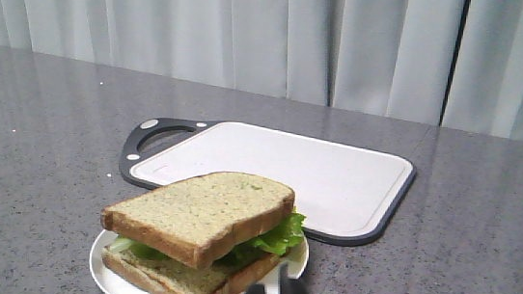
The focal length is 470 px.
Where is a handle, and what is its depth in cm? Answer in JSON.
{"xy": [157, 126], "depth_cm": 68.0}
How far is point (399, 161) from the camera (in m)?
0.630
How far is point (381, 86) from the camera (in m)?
0.823
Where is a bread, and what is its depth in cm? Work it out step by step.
Position in the image: (196, 218)
Edges: (139, 240), (293, 195)
Size in the image = √((293 - 139)² + (240 - 195)²) = 160 px
Real size ≈ 13.3 cm
Distance = focal length · real size / size in the image = 470 · 13.3 / 160 = 39.1 cm
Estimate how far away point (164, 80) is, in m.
0.978
